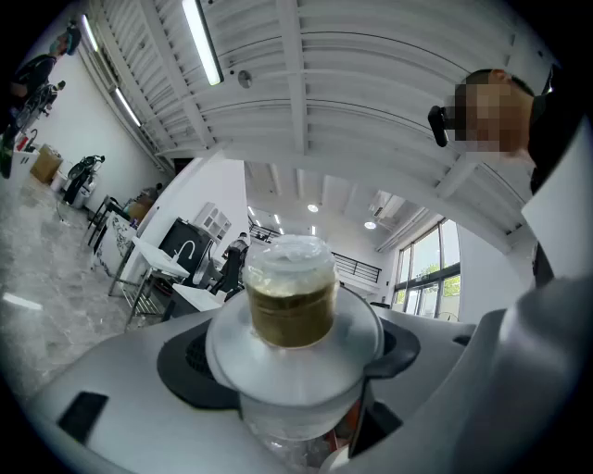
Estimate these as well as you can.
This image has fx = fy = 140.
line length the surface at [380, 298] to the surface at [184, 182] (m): 7.5
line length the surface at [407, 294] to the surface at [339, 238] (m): 4.3
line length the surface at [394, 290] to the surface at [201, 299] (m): 6.6
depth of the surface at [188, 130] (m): 2.1
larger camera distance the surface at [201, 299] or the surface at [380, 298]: surface at [380, 298]
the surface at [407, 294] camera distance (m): 4.0
